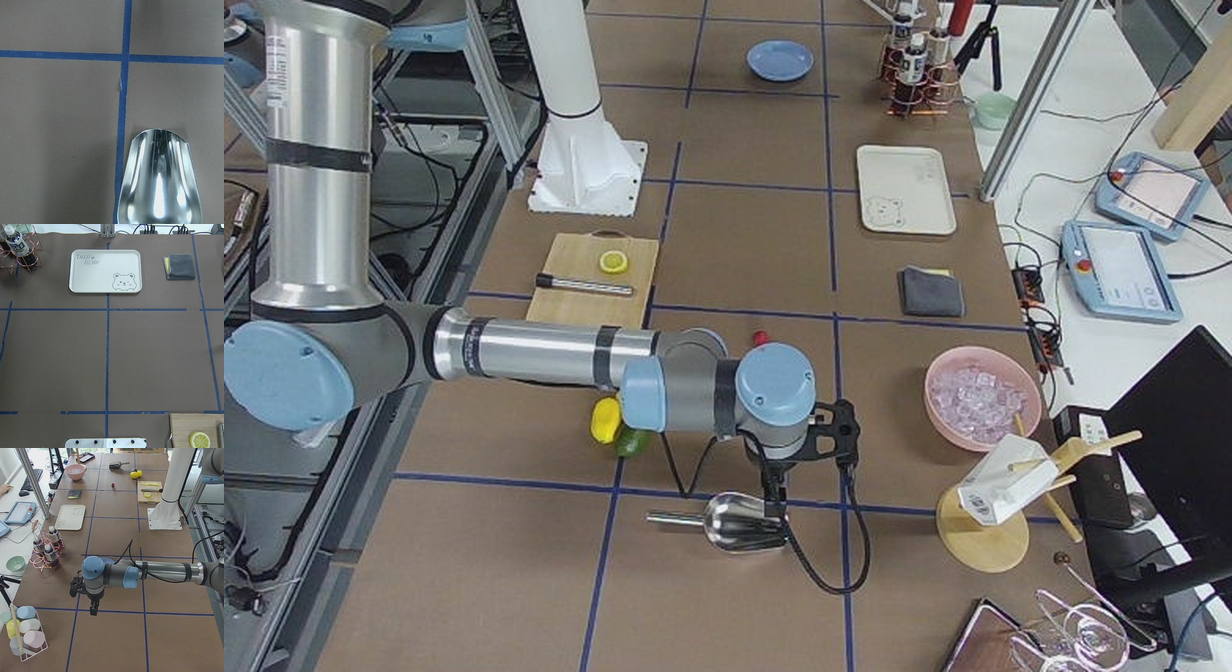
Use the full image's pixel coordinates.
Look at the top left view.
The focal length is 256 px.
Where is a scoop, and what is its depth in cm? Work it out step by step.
Pixel: (160, 180)
Endpoints: (124, 176), (195, 176)
Span in pixels = 195 - 124 = 71 px
Actual span ≈ 8.8 cm
Distance = focal length × actual span / span in pixels = 256 × 8.8 / 71 = 31.7 cm
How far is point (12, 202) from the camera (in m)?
0.36
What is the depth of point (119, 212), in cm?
31.7
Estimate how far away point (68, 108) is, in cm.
35.5
